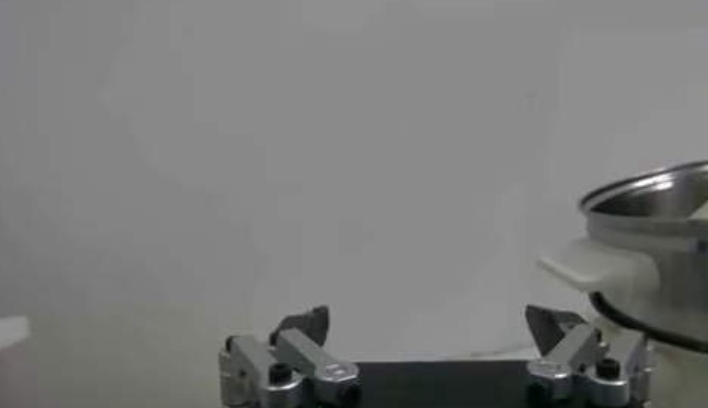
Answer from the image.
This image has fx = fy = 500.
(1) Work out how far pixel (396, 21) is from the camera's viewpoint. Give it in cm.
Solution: 62.0
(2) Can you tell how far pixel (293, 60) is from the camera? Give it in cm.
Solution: 63.2
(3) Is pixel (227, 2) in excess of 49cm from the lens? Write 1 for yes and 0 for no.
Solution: 1
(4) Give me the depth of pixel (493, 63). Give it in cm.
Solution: 61.9
